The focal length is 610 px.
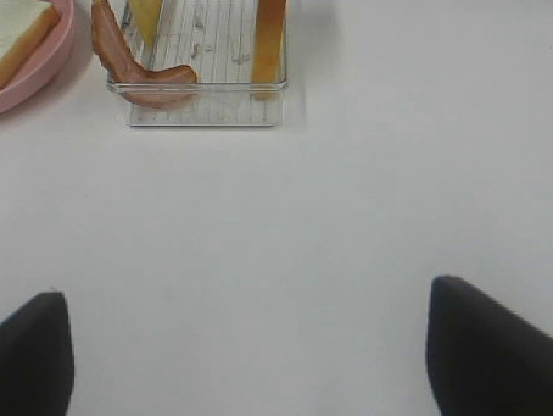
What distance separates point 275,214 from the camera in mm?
426

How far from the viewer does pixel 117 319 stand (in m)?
0.378

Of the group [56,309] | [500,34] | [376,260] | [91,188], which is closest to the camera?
[56,309]

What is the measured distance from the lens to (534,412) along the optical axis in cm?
8.7

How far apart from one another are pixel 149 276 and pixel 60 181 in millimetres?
108

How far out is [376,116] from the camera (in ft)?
1.581

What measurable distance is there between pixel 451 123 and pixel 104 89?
0.281 metres

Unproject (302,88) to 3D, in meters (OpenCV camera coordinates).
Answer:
(0.022, -0.099, 0.499)

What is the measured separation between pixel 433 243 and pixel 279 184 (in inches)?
4.40

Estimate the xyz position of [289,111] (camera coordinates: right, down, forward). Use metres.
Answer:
(0.010, -0.077, 0.485)

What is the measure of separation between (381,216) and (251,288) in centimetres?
10.5

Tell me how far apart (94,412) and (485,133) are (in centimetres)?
33.6

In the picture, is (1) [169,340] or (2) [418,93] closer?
(1) [169,340]

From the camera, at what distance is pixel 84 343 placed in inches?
14.51

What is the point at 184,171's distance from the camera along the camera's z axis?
0.447 metres

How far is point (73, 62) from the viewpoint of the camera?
1.688ft

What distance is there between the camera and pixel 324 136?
46.9 centimetres

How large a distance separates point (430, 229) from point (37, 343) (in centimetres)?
35.1

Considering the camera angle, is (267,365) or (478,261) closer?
(267,365)

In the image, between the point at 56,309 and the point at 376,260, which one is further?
the point at 376,260

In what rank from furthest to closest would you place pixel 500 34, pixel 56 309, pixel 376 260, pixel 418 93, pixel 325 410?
1. pixel 500 34
2. pixel 418 93
3. pixel 376 260
4. pixel 325 410
5. pixel 56 309

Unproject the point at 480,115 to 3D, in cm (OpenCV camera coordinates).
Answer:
(15.9, -7.3, 48.4)

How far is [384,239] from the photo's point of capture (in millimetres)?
415
